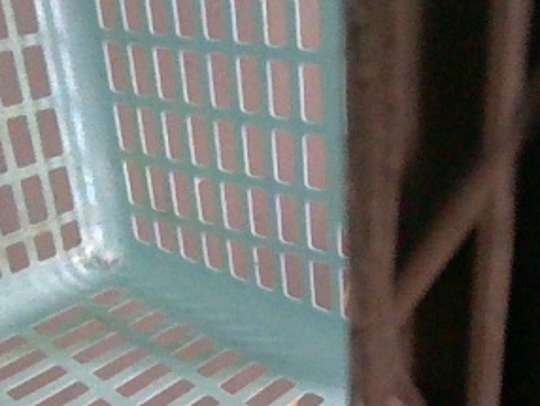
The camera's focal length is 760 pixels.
How far is the basket at (4, 178) from the point at (51, 42), in millimeters? Roughly is fine. approximately 60 millimeters
How much larger is the depth of the point at (51, 42) than that of the point at (269, 65), in millimeters? Roughly is fine. approximately 52 millimeters
How far off is the basket at (4, 178) from whoever took this picture, in millimeters? Roughly is fine. approximately 337 millimeters
depth from camera for the point at (282, 267)
Report lengths in millimeters. Roughly is fine. approximately 312 millimeters
What's the distance between the point at (269, 65) and the point at (17, 68), in millimeters? Roughly is fine. approximately 111 millimeters
What is the true 3D distance from the point at (299, 263) to the point at (282, 267), in millimeters? Roughly is fine. approximately 10 millimeters
Tell me the distance between the camera and the point at (263, 221). Report lengths in millimeters. Roughly is fine. approximately 311 millimeters
